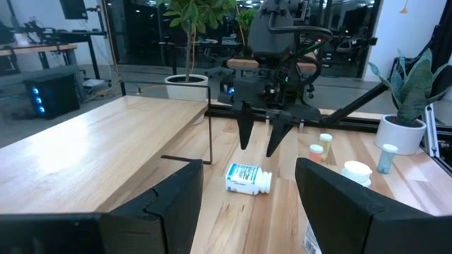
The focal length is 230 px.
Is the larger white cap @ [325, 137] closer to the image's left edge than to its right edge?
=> no
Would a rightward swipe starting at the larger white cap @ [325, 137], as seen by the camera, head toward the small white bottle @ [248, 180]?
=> no
